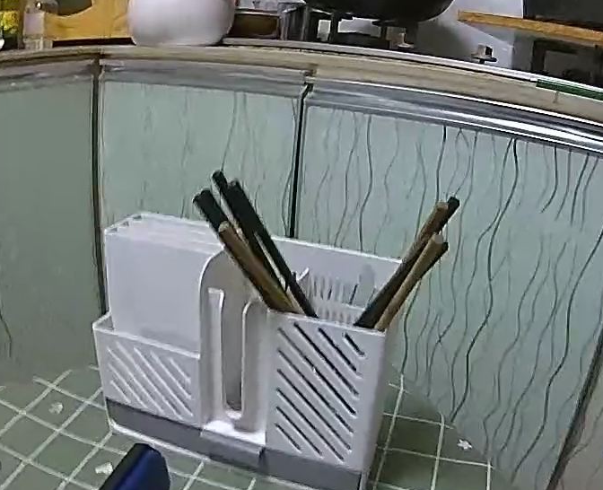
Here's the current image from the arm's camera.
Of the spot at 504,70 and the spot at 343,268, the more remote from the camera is the spot at 504,70.
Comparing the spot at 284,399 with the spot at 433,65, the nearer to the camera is the spot at 284,399.
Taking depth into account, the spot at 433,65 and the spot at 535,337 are 37.4cm apart.
